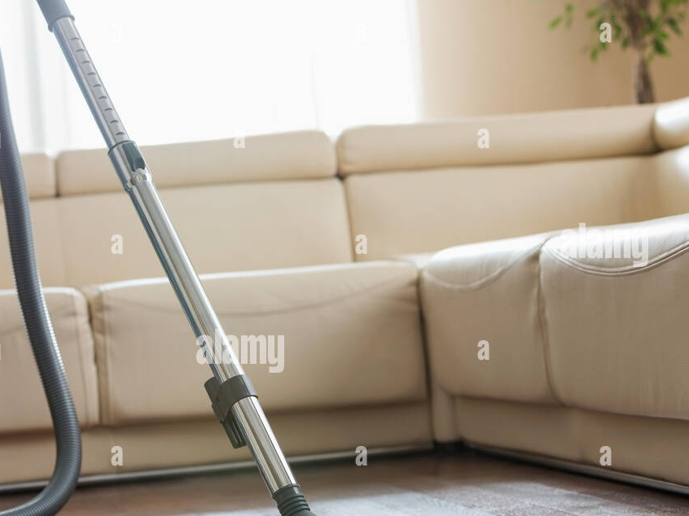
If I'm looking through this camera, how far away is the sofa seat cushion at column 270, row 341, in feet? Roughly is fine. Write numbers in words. Eleven feet
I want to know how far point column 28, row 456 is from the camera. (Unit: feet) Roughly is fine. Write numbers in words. Eleven feet
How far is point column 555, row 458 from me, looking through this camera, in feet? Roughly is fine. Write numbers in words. Ten feet
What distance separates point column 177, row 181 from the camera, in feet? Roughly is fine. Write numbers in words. Thirteen feet
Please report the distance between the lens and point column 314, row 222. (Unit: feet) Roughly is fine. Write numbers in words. Thirteen feet
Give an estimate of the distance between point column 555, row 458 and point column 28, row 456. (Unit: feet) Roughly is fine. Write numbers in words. Three feet
